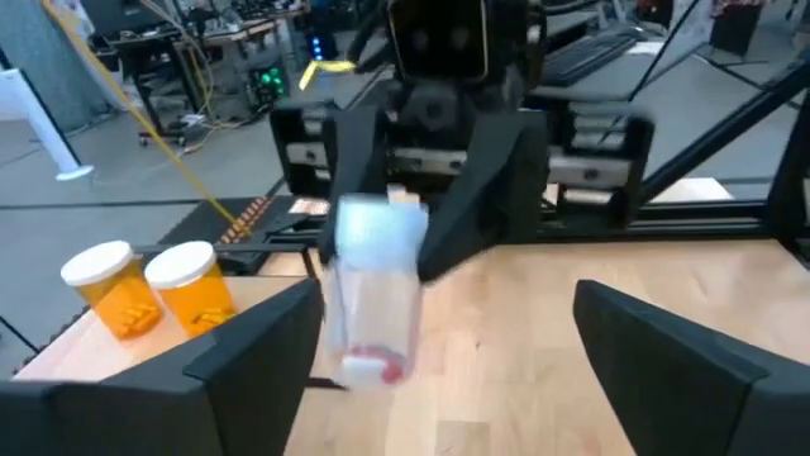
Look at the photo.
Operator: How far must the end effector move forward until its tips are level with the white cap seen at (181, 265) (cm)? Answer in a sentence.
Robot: The forward distance from the fingertips along the gripper's pointing direction to the white cap seen at (181, 265) is 15 cm.
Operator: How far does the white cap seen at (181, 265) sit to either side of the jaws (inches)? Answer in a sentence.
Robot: Relative to the jaws, the side-to-side position of the white cap seen at (181, 265) is 6 in to the left.
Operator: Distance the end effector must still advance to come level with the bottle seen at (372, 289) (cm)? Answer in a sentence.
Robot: The bottle seen at (372, 289) lies ahead of the gripper tips, along the gripper axis, by 2 cm.
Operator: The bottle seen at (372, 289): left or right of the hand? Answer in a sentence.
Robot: To reach the bottle seen at (372, 289), the hand has to go left.
